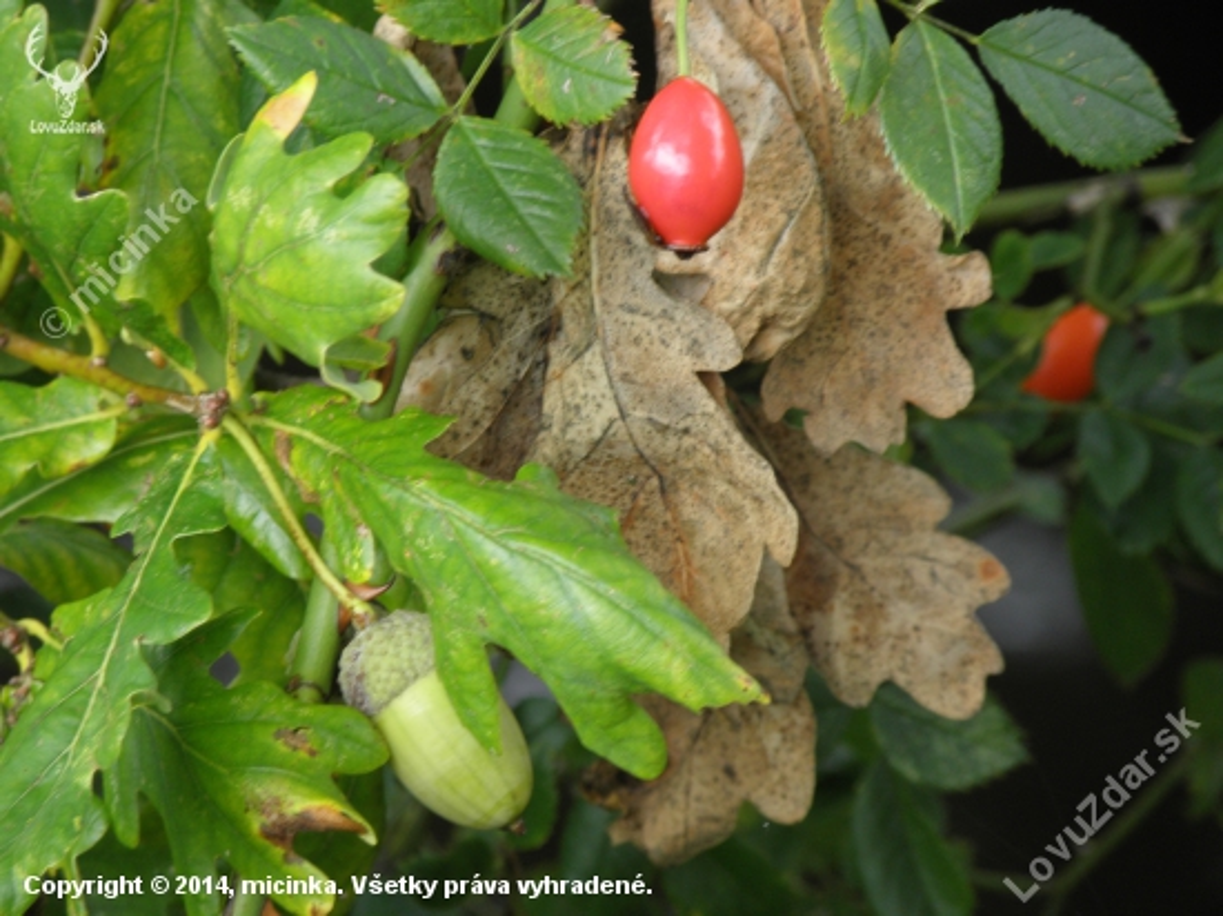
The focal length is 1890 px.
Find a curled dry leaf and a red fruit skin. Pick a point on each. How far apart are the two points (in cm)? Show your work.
Curled dry leaf: at (612, 399), depth ≈ 23.8 cm
Red fruit skin: at (685, 165), depth ≈ 21.7 cm
Difference in the image plane ≈ 2.8 cm
Depth difference = 23.8 - 21.7 = 2.1 cm
Total distance = sqrt(difference in the image plane^2 + depth difference^2) = sqrt(2.8^2 + 2.1^2) = 3.5 cm
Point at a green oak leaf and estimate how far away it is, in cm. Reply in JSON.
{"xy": [514, 576], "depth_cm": 21.2}
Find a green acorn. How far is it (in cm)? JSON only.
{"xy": [432, 728], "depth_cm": 22.7}
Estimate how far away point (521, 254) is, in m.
0.222
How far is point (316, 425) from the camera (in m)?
0.228
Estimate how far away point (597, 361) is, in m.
0.239
